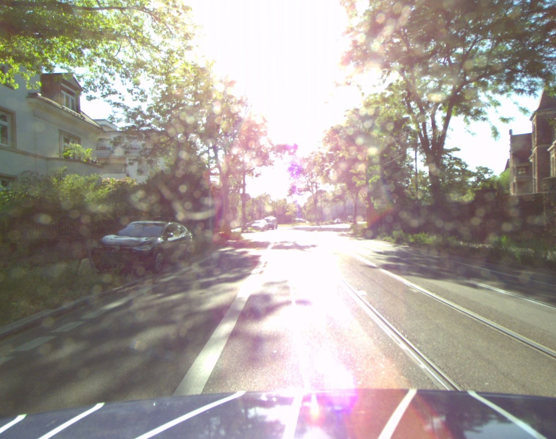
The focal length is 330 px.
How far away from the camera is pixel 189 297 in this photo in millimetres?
7652

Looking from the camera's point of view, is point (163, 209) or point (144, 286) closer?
point (144, 286)

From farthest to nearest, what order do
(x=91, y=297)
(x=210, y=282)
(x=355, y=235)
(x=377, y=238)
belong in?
(x=355, y=235) > (x=377, y=238) > (x=210, y=282) > (x=91, y=297)

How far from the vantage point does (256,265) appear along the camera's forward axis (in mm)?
12389

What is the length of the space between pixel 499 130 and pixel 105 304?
62.0 feet

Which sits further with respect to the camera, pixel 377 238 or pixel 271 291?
pixel 377 238

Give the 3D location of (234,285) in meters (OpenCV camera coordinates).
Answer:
(-1.10, 1.72, 8.68)

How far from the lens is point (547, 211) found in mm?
12372

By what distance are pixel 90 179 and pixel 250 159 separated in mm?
22417

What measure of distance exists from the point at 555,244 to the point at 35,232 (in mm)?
19109

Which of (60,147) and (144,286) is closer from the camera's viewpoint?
(144,286)

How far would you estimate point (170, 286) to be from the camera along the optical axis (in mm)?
9204

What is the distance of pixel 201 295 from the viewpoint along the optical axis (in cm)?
777

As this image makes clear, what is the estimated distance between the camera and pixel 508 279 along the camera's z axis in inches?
331

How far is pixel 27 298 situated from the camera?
6555 millimetres

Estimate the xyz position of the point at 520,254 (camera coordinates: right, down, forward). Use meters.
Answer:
(6.99, 1.01, 9.10)

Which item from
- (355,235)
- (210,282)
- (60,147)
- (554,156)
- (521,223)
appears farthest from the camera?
(554,156)

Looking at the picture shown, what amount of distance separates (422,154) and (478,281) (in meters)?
7.74

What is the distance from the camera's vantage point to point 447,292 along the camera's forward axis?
280 inches

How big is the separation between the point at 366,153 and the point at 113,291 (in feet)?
71.1

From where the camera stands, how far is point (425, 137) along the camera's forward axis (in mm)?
14613

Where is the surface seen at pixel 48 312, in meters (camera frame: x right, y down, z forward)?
(-4.08, 1.67, 6.28)

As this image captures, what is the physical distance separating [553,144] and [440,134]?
5418cm
